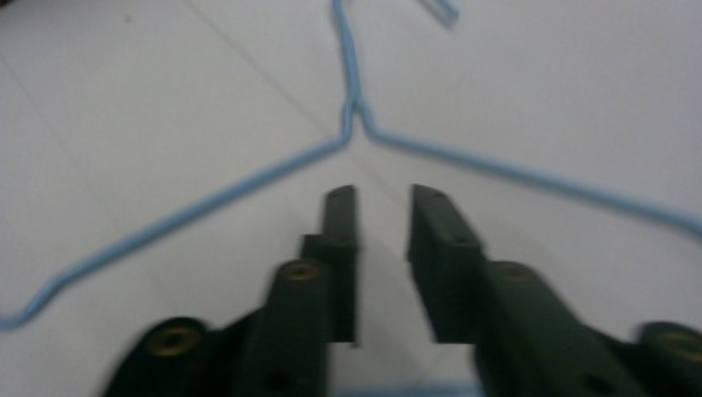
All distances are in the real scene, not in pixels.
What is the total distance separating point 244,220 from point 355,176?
4.9cm

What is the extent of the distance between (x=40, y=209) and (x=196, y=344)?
148 millimetres

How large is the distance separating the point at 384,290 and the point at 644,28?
175 mm

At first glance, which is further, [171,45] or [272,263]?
[171,45]

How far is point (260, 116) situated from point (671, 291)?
176 mm

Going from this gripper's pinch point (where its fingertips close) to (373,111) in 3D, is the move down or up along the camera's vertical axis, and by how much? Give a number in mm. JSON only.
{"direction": "up", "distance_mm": 46}

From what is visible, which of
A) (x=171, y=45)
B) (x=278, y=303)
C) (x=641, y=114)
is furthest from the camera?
(x=171, y=45)

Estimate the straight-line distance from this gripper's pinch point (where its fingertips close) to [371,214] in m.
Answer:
0.033

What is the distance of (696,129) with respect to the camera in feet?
0.493

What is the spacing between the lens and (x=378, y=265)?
0.453ft

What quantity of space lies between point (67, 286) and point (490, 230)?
0.554 feet

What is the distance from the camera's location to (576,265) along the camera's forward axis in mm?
134

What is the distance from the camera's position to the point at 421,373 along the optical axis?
0.124 meters

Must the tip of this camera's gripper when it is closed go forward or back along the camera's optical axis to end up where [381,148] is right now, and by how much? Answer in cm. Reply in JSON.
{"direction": "forward", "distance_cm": 4.3}

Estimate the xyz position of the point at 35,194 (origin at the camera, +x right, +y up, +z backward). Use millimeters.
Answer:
(-139, 2, -157)

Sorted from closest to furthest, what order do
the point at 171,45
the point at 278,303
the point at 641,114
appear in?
the point at 278,303, the point at 641,114, the point at 171,45

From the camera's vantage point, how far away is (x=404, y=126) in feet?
0.521

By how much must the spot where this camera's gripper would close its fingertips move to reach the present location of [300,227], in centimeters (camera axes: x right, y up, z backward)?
(-2.9, -0.5, -3.3)

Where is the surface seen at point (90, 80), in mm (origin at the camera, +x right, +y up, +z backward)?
(-130, 59, -178)

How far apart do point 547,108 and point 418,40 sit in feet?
0.223

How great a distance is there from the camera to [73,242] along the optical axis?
0.487ft

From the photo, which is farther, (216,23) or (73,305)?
(216,23)

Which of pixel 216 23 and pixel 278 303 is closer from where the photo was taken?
pixel 278 303

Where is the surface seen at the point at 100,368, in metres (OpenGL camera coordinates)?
(-0.091, -0.062, -0.130)

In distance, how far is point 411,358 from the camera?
0.412ft

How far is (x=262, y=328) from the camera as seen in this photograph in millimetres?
56

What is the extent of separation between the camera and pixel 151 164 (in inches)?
6.28
